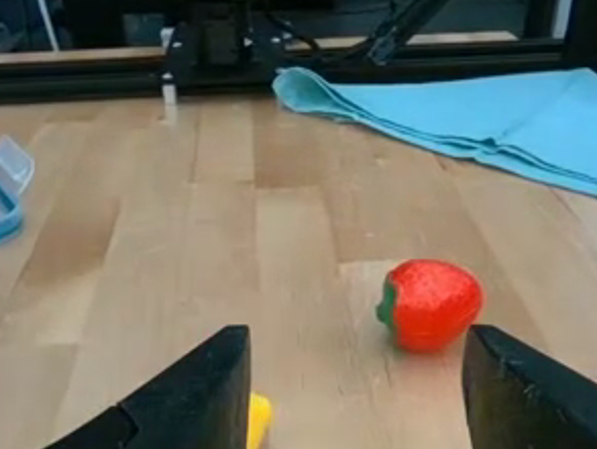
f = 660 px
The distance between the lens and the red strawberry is 11.9 inches.
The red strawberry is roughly 1.9 inches across.
